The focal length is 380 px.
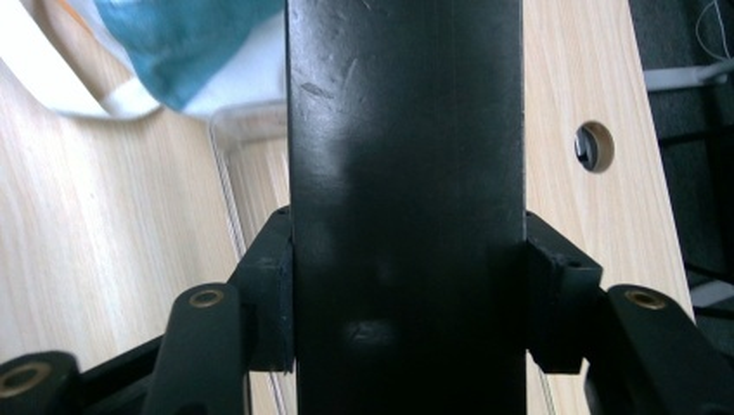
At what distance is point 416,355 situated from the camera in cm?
7.9

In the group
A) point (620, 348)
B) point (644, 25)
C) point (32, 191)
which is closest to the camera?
point (620, 348)

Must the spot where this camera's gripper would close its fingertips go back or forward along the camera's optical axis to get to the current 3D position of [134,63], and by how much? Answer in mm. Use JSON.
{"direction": "forward", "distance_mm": 49}

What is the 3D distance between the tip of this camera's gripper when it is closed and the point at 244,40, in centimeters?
14.0

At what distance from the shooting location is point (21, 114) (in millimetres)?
215

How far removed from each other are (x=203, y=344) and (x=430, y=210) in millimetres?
48

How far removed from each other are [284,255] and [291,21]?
0.048 m

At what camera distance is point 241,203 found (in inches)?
9.83

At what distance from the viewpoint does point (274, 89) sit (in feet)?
0.651

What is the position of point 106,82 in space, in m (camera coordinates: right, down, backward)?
(-0.159, -0.077, -0.228)

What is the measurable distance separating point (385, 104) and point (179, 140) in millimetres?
206

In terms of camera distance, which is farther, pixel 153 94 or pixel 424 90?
pixel 153 94

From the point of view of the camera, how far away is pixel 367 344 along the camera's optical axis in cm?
7.9

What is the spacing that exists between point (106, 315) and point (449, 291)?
0.229m

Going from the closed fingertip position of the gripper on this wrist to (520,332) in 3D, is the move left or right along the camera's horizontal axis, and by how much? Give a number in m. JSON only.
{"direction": "right", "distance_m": 0.024}

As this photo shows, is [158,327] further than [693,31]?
No

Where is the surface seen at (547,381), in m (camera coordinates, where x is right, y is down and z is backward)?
(0.155, 0.149, -0.320)

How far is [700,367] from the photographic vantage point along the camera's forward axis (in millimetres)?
51

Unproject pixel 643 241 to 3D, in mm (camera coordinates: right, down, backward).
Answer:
(270, 33, -364)

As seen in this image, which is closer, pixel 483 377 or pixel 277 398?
pixel 483 377

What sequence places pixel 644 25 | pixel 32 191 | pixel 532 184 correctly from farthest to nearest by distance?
pixel 644 25
pixel 532 184
pixel 32 191

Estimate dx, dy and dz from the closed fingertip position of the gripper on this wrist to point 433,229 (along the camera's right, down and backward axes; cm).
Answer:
(0.5, -0.2, 3.4)

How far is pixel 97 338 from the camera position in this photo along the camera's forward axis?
0.221 meters

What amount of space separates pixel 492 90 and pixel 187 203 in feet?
0.708

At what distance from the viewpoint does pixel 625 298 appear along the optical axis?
0.214 feet

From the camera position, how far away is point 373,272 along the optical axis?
7.9 centimetres

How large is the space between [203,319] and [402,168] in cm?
4.6
